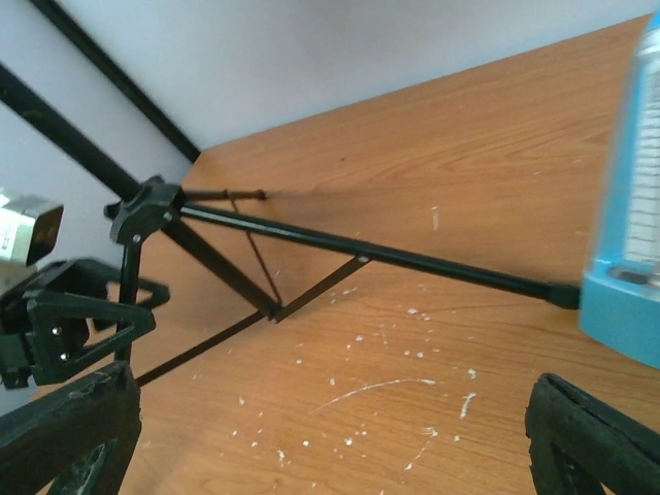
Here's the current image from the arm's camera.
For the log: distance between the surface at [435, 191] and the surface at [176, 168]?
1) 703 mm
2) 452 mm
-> 1
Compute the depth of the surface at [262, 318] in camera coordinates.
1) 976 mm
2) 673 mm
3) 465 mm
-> 3
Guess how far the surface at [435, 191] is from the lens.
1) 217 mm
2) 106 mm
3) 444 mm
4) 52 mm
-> 3
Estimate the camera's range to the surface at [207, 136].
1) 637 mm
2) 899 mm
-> 2
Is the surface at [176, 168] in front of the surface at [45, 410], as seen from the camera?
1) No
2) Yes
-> 1
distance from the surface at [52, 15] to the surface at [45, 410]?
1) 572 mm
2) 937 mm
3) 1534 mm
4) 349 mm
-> 2
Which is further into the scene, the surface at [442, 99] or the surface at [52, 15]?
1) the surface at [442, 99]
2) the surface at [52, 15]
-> 2
